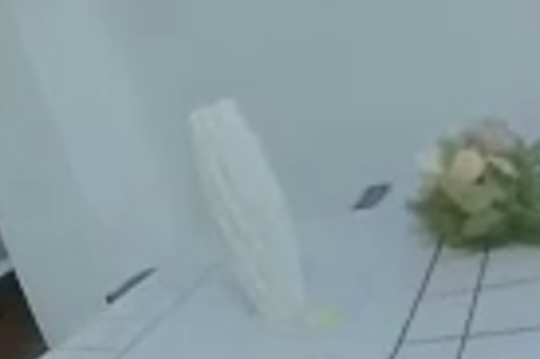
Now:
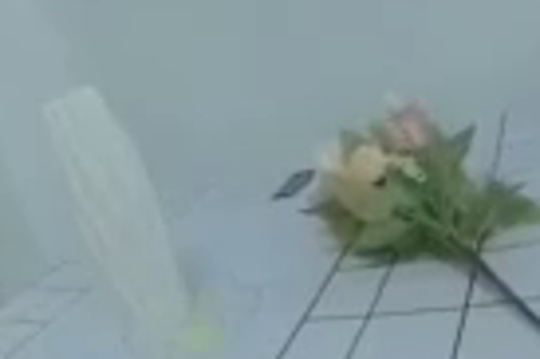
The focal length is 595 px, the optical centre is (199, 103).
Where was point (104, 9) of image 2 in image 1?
[174, 38]
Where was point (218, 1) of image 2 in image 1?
[288, 32]
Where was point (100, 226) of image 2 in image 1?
[238, 220]
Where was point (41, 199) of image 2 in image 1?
[108, 217]
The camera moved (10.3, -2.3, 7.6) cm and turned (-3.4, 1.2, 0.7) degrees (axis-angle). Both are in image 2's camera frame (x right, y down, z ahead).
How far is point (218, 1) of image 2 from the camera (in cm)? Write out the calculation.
In image 1: (288, 32)
Lens distortion: small
Without the rotation = (288, 32) rotated by (3.4, -1.2, -0.7) degrees = (275, -5)
Shift in x = 275 - 218 = 57 px
Pixels from centre = 275 - 199 = 76 px
Depth = (focal length * move right - pixels from centre * move ahead) / shift = (595 * 10.3 - 76 * 7.6) / 57 = (6128.5 - 577.6) / 57 = 5550.9 / 57 = 97.4 cm
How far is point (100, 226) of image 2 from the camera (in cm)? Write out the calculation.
In image 1: (238, 220)
Lens distortion: small
Without the rotation = (238, 220) rotated by (3.4, -1.2, -0.7) degrees = (226, 183)
Shift in x = 226 - 100 = 126 px
Pixels from centre = 226 - 199 = 27 px
Depth = (focal length * move right - pixels from centre * move ahead) / shift = (595 * 10.3 - 27 * 7.6) / 126 = (6128.5 - 205.2) / 126 = 5923.3 / 126 = 47.0 cm
